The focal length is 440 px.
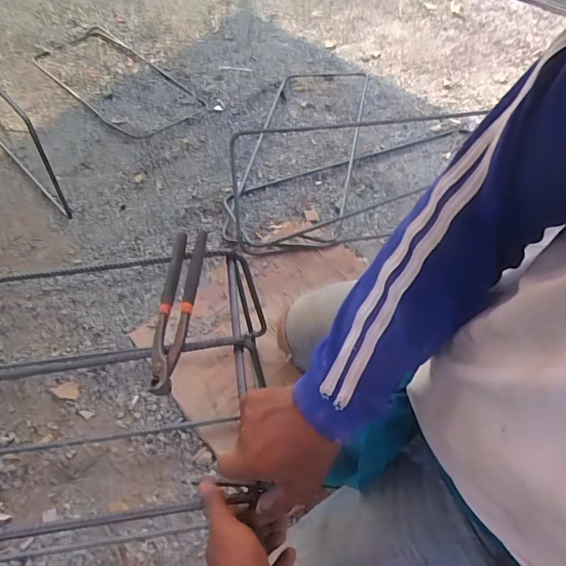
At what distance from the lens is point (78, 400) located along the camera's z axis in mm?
789

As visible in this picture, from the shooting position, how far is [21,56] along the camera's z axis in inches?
54.72

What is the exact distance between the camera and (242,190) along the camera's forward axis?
3.557ft

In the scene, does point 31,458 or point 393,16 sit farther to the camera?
point 393,16

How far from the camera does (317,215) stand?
1038 mm

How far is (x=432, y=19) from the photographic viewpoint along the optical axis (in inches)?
66.43

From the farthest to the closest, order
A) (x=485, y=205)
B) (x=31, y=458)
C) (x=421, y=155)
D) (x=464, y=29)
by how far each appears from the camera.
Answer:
(x=464, y=29), (x=421, y=155), (x=31, y=458), (x=485, y=205)

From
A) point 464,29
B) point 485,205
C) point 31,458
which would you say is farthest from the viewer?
point 464,29

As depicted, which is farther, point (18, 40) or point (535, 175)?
point (18, 40)

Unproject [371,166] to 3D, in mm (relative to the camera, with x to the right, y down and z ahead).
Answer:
(233, -305, 1152)

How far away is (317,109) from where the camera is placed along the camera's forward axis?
1322 millimetres

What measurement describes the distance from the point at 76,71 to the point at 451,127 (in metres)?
1.140

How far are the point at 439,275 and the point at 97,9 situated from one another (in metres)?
1.732

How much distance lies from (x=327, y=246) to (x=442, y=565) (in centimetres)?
63.2

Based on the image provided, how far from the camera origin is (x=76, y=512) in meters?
0.687

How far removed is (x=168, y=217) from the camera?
1.035 m

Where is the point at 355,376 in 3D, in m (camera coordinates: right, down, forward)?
(0.059, 0.076, 0.356)

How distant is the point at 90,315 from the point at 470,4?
1.855 m

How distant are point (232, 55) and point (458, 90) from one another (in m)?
0.737

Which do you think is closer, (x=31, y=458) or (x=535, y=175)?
(x=535, y=175)

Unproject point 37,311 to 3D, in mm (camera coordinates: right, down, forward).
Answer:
(-504, 58, 896)

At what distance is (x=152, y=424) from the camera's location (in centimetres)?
76.9

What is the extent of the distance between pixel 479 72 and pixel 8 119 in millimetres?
1443
